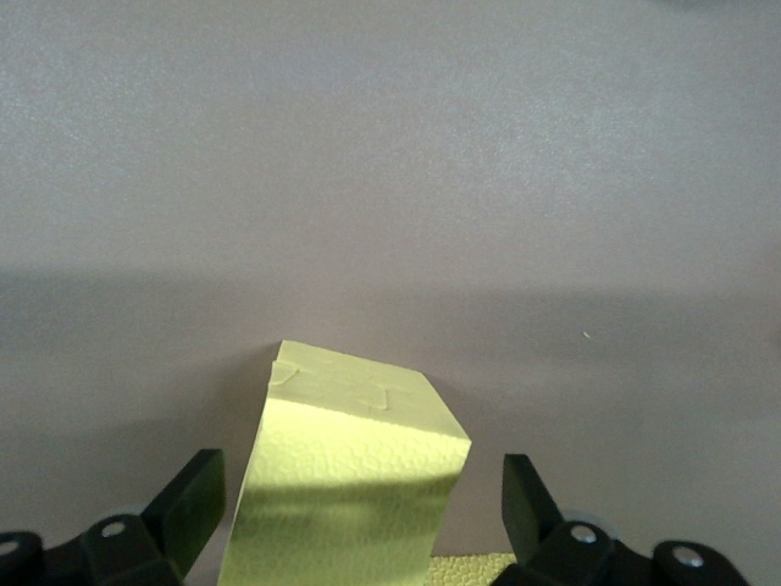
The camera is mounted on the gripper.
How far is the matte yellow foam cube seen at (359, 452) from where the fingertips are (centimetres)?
About 3.9cm straight-line.

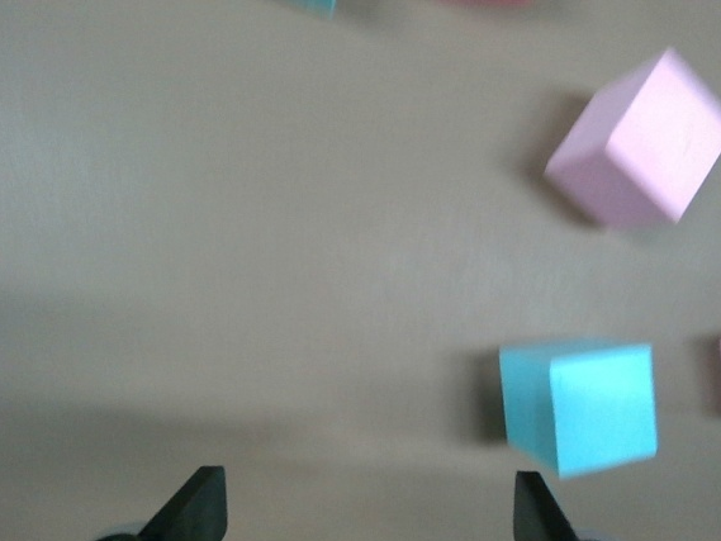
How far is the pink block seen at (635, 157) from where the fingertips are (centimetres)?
About 21.3cm straight-line.

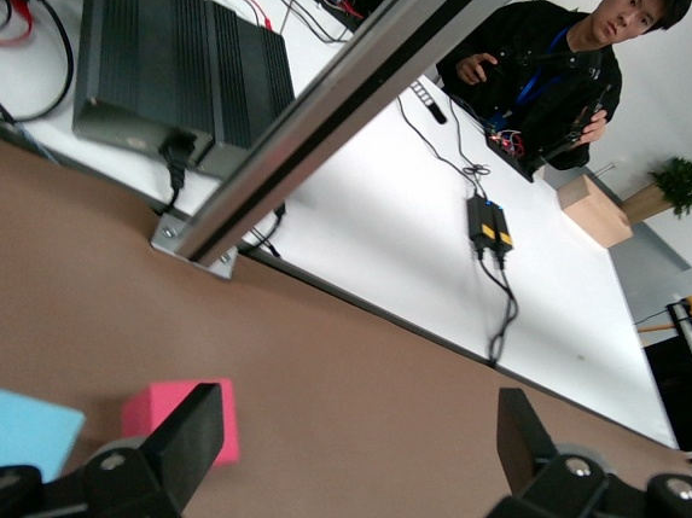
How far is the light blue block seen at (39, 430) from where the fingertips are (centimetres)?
About 23.1cm straight-line.

